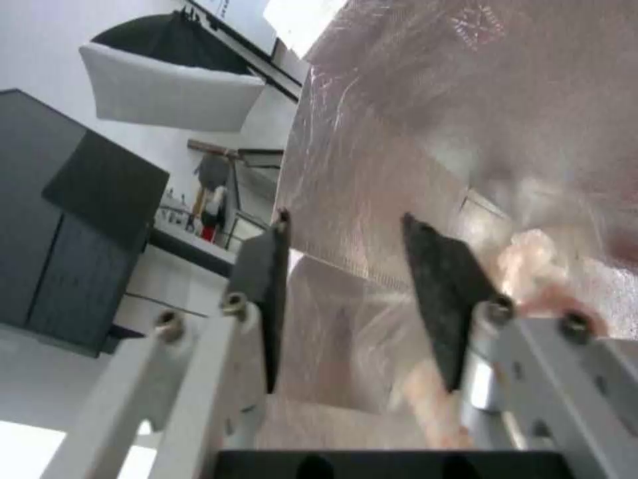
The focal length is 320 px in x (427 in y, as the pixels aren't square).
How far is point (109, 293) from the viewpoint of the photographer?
852 mm

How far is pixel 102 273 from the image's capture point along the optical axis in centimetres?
87.7

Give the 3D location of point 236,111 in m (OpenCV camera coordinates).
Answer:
(-0.418, -0.475, 1.612)

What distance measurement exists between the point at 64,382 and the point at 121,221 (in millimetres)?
422

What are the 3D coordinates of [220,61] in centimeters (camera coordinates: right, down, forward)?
(-46.8, -62.1, 151.0)

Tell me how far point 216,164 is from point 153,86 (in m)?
1.044

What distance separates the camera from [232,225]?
1.815 metres

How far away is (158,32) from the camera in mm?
1339

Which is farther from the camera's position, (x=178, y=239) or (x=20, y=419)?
(x=178, y=239)

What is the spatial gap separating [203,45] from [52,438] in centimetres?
126.8

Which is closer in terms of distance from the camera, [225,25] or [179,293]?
[179,293]

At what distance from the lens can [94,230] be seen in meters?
0.958

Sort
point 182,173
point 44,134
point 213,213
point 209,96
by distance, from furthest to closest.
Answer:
1. point 182,173
2. point 213,213
3. point 209,96
4. point 44,134

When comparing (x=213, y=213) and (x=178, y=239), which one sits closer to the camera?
(x=178, y=239)

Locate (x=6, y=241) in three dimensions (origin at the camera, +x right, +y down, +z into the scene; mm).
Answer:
(-755, 5, 772)

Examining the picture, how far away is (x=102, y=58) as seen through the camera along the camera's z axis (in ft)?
3.756

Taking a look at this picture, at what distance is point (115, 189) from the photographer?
45.13 inches

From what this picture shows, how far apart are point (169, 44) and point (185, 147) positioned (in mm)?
1229

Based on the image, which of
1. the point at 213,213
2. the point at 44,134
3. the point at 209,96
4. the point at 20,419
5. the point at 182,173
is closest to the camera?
the point at 20,419

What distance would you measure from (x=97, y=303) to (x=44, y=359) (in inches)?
5.57

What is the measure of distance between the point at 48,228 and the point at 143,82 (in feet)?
2.013

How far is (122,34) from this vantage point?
1.222 metres

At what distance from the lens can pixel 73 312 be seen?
2.490 feet
